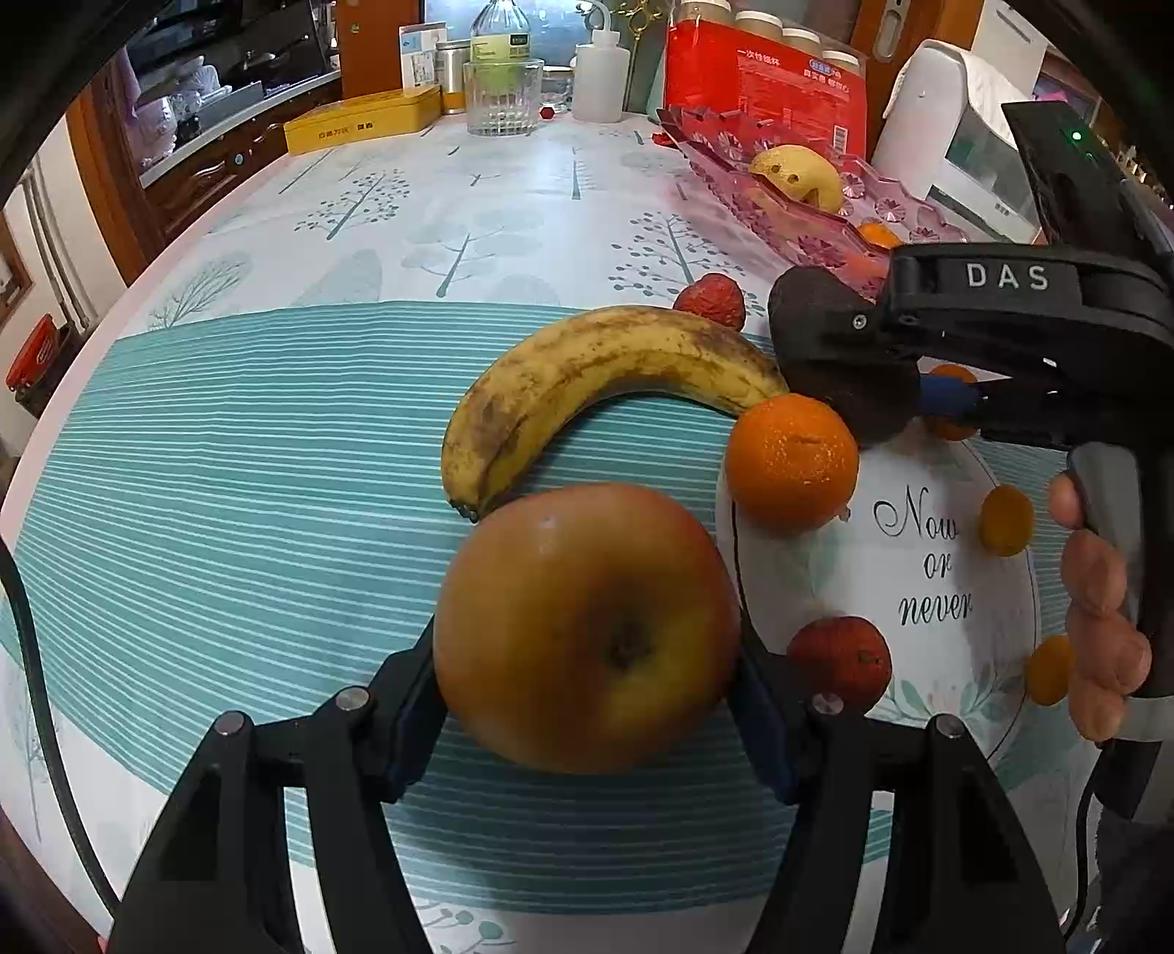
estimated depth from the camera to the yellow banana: 12.8 centimetres
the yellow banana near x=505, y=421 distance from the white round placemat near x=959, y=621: 19.5 centimetres
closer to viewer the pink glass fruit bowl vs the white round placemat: the white round placemat
